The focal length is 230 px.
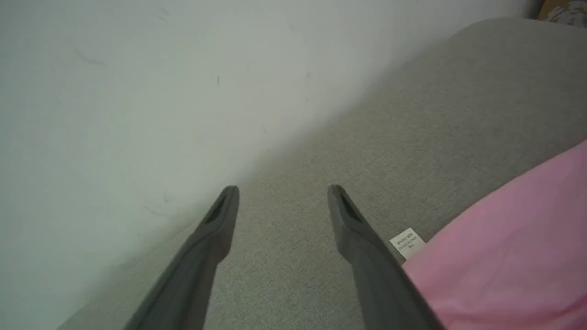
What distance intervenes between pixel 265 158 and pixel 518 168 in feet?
1.324

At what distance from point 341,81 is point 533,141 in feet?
1.036

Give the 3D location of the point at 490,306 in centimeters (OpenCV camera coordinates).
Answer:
(15.9, 11.9, 16.9)

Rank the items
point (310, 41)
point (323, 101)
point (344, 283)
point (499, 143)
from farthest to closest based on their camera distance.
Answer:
point (323, 101)
point (310, 41)
point (499, 143)
point (344, 283)

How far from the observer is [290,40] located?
14.01 inches

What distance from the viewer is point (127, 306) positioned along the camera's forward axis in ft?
0.966

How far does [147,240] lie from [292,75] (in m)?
0.454

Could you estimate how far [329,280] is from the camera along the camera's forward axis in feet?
0.758

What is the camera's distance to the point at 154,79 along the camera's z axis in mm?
292

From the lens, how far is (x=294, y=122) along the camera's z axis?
47.1cm

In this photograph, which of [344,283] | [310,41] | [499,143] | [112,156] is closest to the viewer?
[344,283]

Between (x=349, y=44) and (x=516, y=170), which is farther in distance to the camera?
(x=349, y=44)

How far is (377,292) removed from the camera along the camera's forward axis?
60 mm

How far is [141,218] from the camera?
428mm

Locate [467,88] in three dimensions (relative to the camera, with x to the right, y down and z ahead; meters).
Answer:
(0.273, -0.111, 0.341)

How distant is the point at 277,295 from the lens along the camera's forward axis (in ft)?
0.785

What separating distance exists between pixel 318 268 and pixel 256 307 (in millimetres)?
78

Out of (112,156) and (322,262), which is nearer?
(322,262)

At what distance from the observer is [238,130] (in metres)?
0.415

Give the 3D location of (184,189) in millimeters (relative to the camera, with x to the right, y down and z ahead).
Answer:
(-211, 60, 437)

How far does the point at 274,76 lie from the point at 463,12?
0.510 metres

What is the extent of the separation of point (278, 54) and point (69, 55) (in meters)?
0.262
